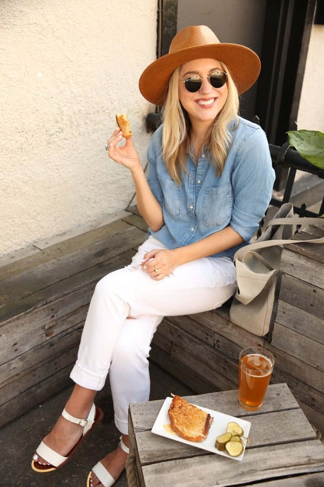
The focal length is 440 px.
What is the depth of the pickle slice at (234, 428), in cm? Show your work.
Edges: (225, 430), (243, 430)
Real span: about 5.6 cm
Span in pixels = 243 - 225 = 18 px
Depth = focal length * real span / span in pixels = 440 * 5.6 / 18 = 136.9 cm
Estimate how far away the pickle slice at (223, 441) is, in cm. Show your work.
Edges: (228, 432), (218, 450)
Real span: about 6.1 cm
Span in pixels = sqrt((228 - 218)^2 + (450 - 432)^2) = 21 px
Depth = focal length * real span / span in pixels = 440 * 6.1 / 21 = 127.8 cm
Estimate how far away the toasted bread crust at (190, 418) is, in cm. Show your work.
Edges: (168, 410), (208, 433)
Real span: about 14.5 cm
Span in pixels = sqrt((208 - 168)^2 + (433 - 410)^2) = 46 px
Depth = focal length * real span / span in pixels = 440 * 14.5 / 46 = 138.7 cm
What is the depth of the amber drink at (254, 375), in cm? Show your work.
Edges: (256, 346), (256, 410)
Real span: about 21.8 cm
Span in pixels = 410 - 346 = 64 px
Depth = focal length * real span / span in pixels = 440 * 21.8 / 64 = 149.9 cm
